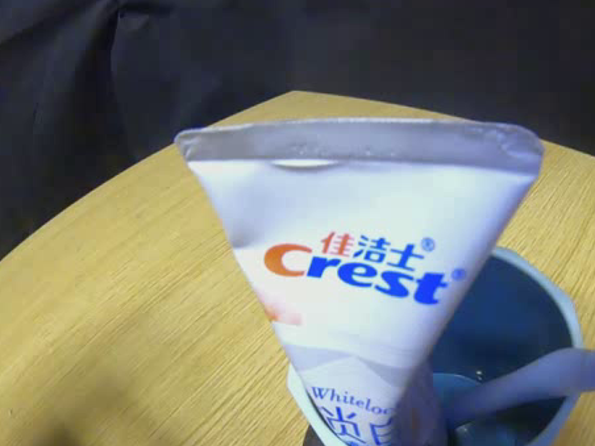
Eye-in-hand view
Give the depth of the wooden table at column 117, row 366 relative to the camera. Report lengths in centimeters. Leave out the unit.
31.4
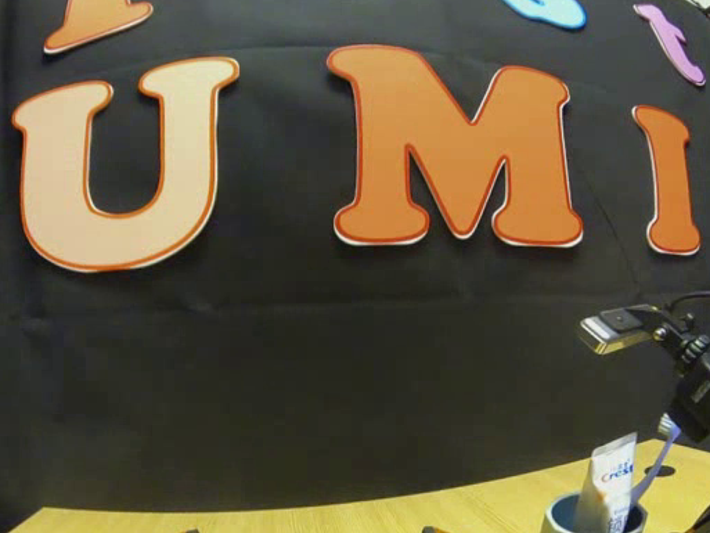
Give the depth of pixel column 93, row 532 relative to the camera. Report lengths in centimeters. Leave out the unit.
41.8
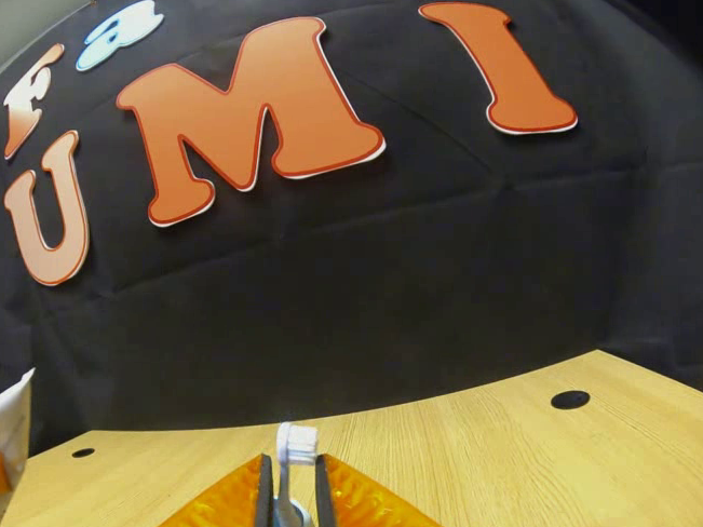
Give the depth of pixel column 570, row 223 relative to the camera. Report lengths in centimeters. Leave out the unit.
45.0
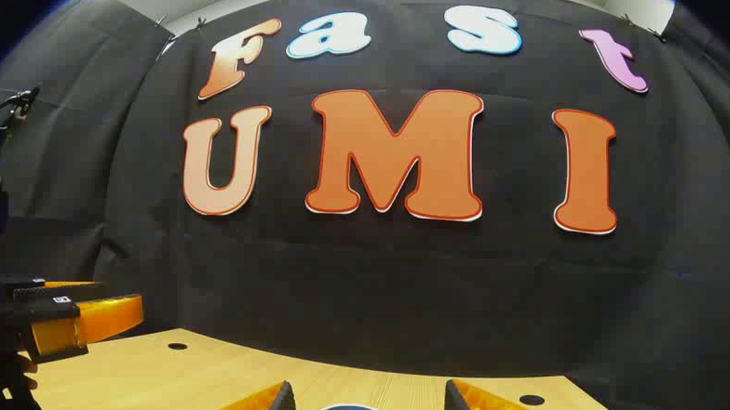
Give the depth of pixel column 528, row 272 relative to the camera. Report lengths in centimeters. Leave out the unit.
55.3
